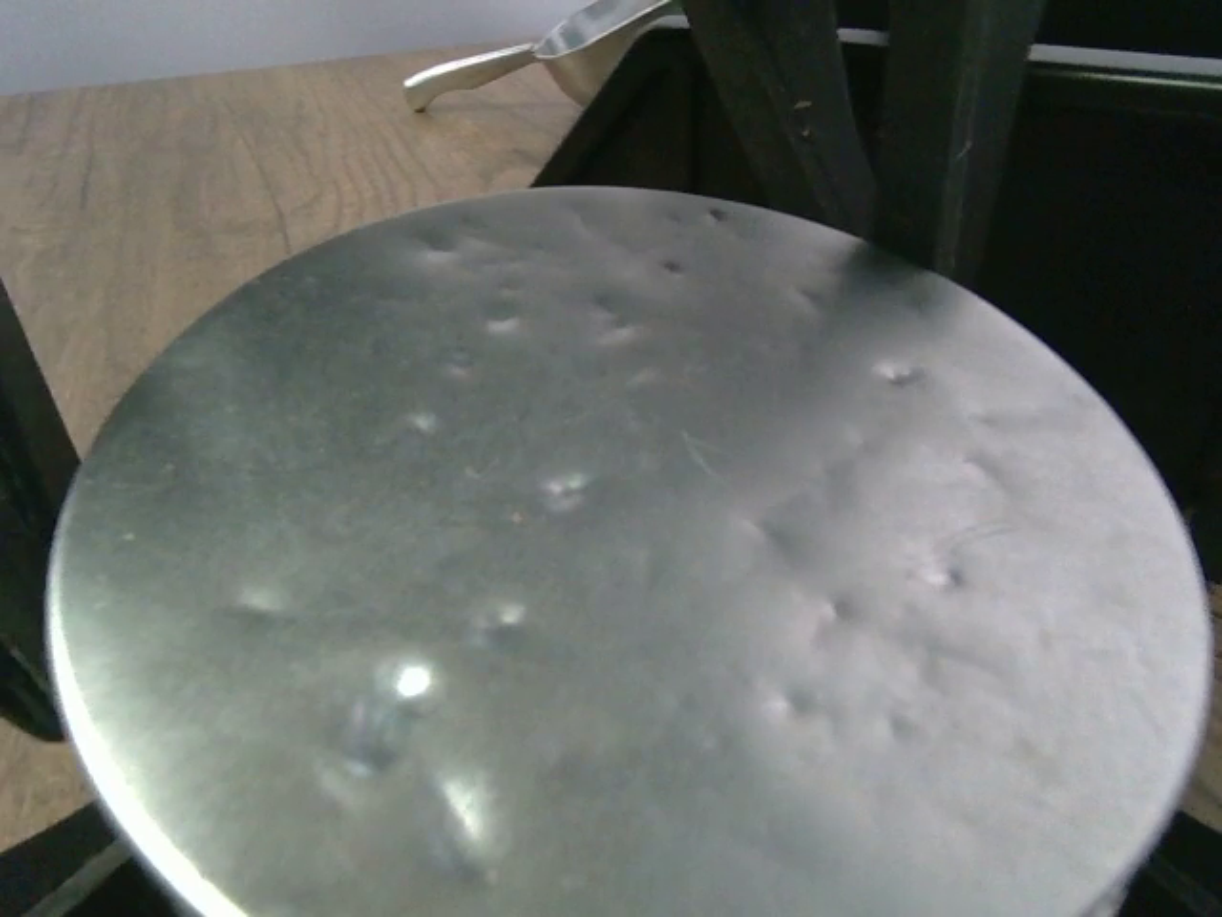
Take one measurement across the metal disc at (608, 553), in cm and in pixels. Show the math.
Real size ≈ 7.7 cm
Opposite edges: (56, 553), (1190, 553)
Size in the image = 1190 − 56 = 1134 px
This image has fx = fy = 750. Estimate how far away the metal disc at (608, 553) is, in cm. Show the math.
Distance = focal length × real size ÷ size in the image = 750 × 7.7 ÷ 1134 = 5.1 cm
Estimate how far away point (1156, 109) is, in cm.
9.3
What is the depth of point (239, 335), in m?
0.07
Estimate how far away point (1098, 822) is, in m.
0.04
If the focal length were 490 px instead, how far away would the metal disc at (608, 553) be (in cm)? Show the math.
Distance = focal length × real size ÷ size in the image = 490 × 7.7 ÷ 1134 = 3.3 cm
